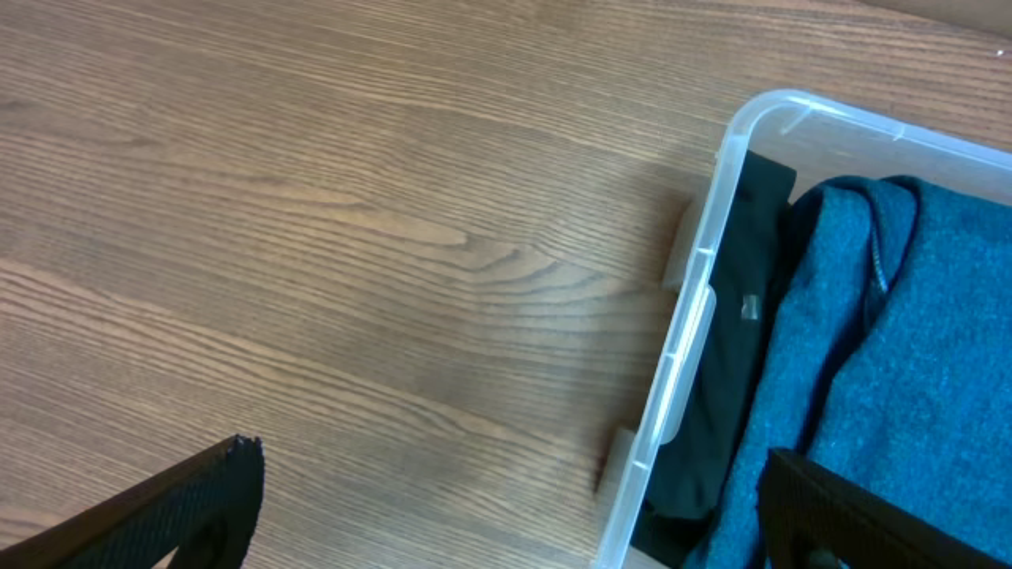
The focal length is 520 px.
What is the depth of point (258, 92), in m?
0.398
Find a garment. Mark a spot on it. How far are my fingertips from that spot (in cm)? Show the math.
Where the fingertips would meet: pixel (502, 468), depth ≈ 9.5 cm
Garment: pixel (693, 457), depth ≈ 25.3 cm
Forward = object depth - fingertip depth = 25.3 - 9.5 = 15.8 cm
Right of the fingertips ≈ 9.3 cm
Down from the fingertips ≈ 5.1 cm
Total distance = √(forward² + right² + down²) = √(15.8² + 9.3² + 5.1²) = 19.0 cm
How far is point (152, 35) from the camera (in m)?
0.406
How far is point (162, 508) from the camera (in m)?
0.069
